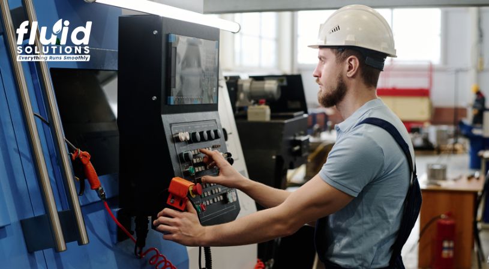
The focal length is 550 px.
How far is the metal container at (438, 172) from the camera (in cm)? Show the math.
Opposite edges: (426, 172), (446, 172)
Real span ~ 18.6 cm
Apparent span = 446 - 426 = 20 px
Depth = focal length * real span / apparent span = 550 * 18.6 / 20 = 511.5 cm
